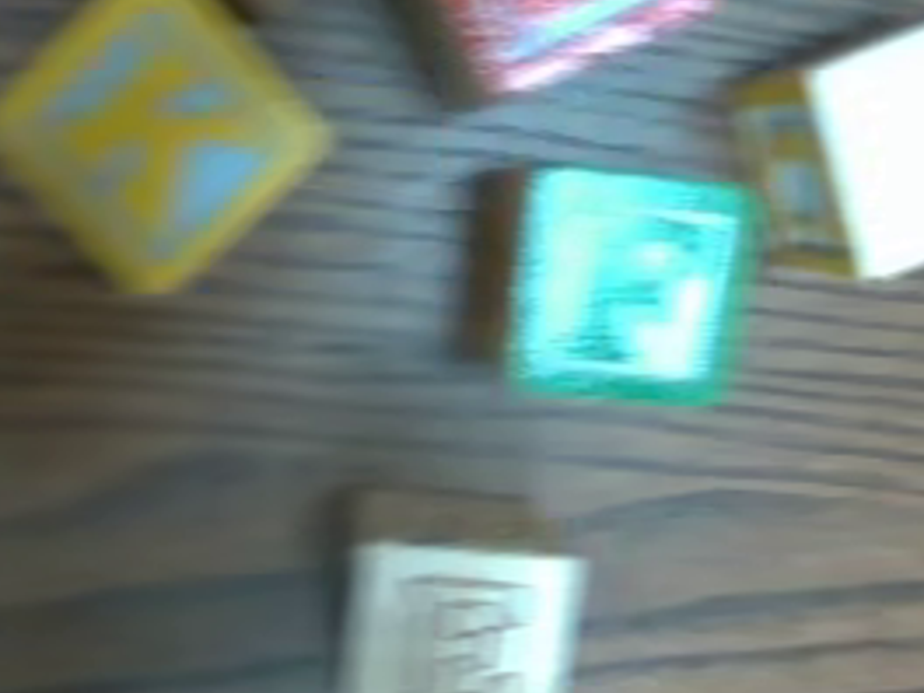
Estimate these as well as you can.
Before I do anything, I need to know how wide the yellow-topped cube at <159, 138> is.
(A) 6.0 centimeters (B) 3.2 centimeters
B
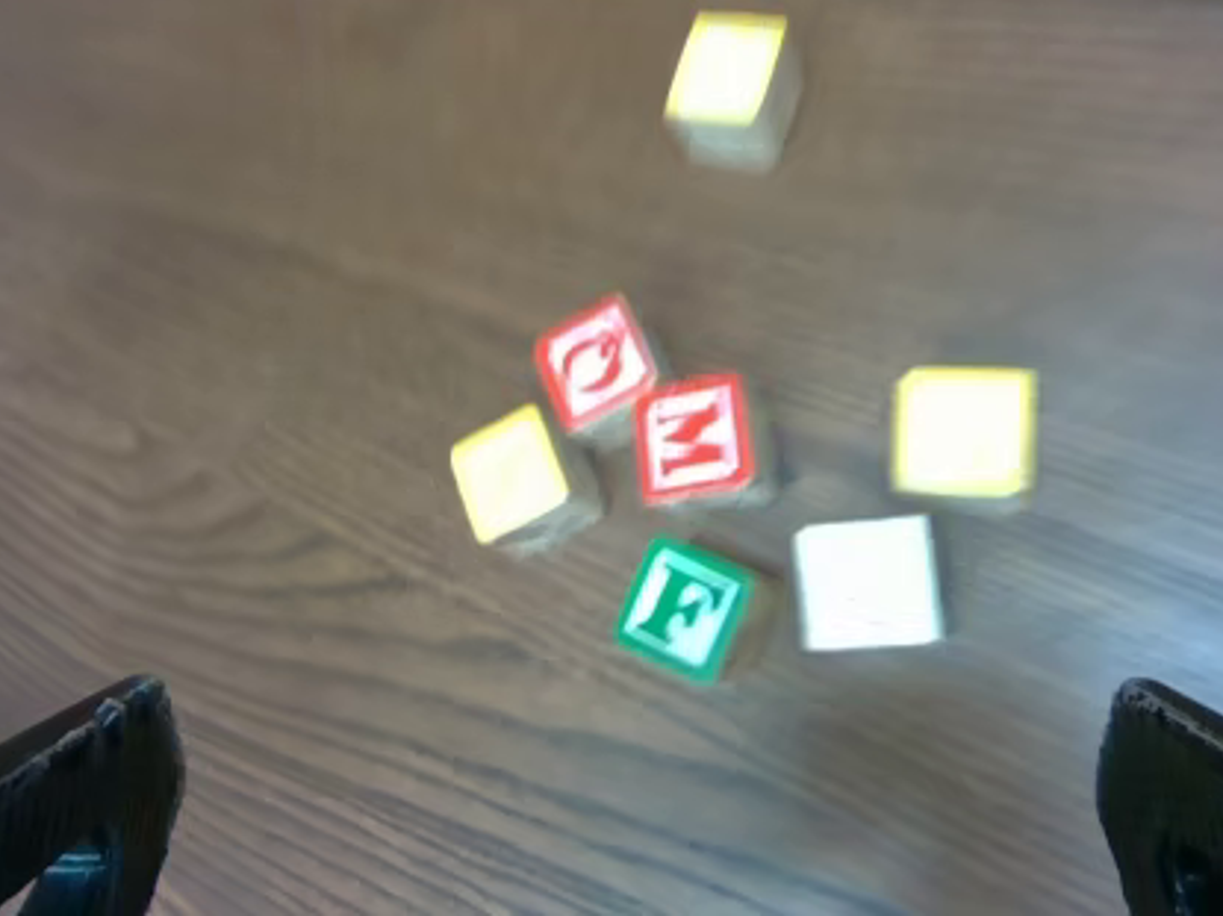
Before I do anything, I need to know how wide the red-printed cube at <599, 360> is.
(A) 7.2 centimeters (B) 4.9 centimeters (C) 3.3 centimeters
C
